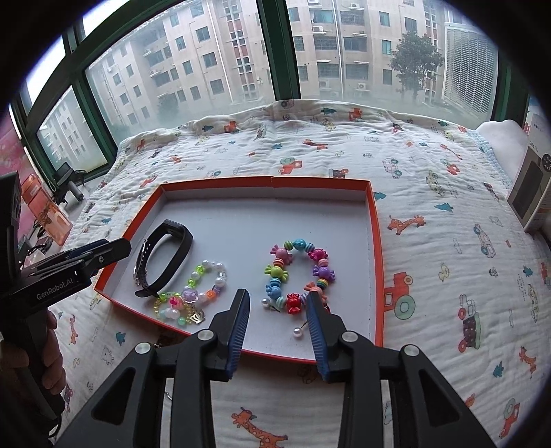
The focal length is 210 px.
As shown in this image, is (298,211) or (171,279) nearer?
(171,279)

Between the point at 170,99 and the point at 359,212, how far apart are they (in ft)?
1.771

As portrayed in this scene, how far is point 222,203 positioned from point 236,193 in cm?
2.3

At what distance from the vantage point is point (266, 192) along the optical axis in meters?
0.263

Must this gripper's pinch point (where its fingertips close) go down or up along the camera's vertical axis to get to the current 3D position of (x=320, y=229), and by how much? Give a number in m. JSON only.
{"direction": "up", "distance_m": 0.046}

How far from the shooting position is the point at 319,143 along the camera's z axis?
0.334 m

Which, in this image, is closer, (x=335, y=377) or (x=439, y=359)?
(x=335, y=377)

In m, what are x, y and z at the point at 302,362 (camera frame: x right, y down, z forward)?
(0.017, 0.079, 0.118)

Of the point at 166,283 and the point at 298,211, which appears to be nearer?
the point at 166,283

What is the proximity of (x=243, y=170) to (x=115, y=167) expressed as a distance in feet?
1.387

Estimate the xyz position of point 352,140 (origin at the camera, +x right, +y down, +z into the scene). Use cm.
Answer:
(13.6, -17.5, 33.3)

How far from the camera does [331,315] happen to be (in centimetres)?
8.9

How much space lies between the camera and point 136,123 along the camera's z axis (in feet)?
1.540

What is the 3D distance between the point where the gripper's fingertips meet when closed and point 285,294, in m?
0.054

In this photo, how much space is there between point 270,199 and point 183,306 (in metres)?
0.164

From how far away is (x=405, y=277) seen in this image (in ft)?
0.560

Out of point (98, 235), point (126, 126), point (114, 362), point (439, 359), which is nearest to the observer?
point (439, 359)

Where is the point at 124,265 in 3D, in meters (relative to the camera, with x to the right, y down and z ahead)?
(-0.205, 0.036, 0.230)

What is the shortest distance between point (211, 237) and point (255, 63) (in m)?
0.401

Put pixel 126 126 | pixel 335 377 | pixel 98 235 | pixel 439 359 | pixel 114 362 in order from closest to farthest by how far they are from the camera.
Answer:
pixel 335 377, pixel 439 359, pixel 114 362, pixel 98 235, pixel 126 126

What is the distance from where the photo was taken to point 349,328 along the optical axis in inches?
6.02

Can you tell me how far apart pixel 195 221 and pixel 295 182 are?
13.7cm

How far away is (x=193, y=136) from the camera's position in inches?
17.62

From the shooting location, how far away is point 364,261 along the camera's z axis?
18.9cm

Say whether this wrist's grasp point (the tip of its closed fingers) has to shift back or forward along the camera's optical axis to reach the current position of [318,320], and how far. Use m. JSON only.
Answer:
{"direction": "back", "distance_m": 0.043}

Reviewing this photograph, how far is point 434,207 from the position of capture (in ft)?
0.709

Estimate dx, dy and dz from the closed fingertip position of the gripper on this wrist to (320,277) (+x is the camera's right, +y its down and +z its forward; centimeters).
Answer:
(3.7, -0.3, 5.0)
